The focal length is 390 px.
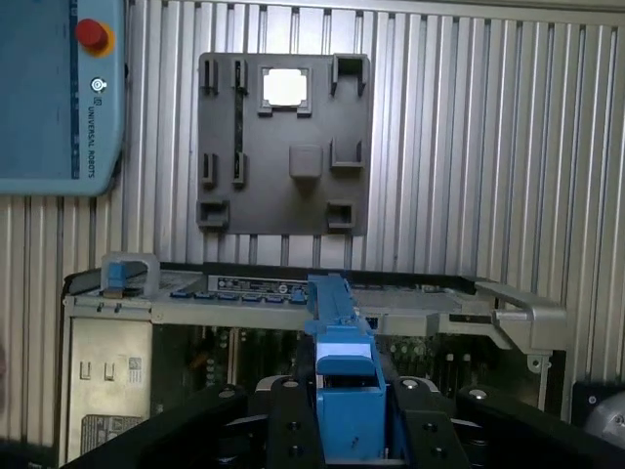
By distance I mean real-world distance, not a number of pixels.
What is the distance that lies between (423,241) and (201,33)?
0.370 meters

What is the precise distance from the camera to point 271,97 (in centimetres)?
44.7

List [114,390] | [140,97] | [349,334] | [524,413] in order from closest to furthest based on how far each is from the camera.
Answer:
[524,413], [349,334], [114,390], [140,97]

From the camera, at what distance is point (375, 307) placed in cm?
33.4

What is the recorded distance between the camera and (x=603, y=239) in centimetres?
48.1

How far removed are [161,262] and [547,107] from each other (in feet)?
1.694

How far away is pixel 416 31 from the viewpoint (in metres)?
0.468

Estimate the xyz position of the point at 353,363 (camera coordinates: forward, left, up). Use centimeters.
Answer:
(11.6, -1.2, -3.8)

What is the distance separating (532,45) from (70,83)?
553 millimetres

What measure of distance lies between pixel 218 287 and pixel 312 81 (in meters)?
0.270

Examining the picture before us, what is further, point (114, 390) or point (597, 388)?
point (597, 388)

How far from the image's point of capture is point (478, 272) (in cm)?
48.0

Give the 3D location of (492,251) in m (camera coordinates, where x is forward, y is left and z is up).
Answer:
(0.479, -0.226, -0.016)

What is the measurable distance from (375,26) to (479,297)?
0.343 m

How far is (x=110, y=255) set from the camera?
32.9 cm

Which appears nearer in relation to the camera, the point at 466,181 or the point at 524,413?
the point at 524,413

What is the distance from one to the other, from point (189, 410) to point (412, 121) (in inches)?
17.65

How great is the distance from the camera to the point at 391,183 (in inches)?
18.62

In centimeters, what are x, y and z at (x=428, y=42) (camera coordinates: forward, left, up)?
(46.9, -14.3, 24.2)

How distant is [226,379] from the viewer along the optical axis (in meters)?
0.462

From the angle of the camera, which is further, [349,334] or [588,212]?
[588,212]

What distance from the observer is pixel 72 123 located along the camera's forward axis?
0.430 meters

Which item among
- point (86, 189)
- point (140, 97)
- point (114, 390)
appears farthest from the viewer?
point (140, 97)
